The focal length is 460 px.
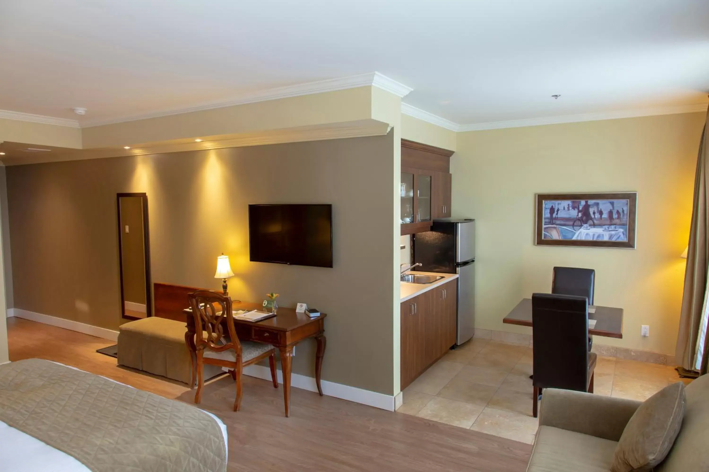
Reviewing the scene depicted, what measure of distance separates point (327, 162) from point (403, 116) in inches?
39.1

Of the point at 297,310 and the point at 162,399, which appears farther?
the point at 297,310

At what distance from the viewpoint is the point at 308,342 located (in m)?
4.01

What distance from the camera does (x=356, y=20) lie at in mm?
2236

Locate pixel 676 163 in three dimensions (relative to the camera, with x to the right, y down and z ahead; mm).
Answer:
(3161, -713, 4469)

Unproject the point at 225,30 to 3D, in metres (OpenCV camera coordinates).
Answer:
(-0.67, -1.07, 2.36)

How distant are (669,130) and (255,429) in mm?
4693

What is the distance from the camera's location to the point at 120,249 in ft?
17.5

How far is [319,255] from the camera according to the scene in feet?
12.7

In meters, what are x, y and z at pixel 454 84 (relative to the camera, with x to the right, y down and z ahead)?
(0.76, -1.16, 3.49)

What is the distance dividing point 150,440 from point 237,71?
229cm

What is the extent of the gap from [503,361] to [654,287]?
1.69 m

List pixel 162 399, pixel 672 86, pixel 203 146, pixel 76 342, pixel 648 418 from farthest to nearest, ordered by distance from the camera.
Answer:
pixel 76 342 > pixel 203 146 > pixel 672 86 > pixel 162 399 > pixel 648 418

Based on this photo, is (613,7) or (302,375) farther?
(302,375)

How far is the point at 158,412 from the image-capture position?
2354mm

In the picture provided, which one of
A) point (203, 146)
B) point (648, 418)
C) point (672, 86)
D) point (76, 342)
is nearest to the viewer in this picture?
point (648, 418)

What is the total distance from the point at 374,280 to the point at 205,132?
2013mm

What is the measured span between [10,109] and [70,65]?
6.47 ft

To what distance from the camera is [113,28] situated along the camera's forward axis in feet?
7.63

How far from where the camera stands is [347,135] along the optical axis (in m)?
3.66

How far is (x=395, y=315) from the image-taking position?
12.0 ft

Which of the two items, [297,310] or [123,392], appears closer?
[123,392]

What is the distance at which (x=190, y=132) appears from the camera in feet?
13.6
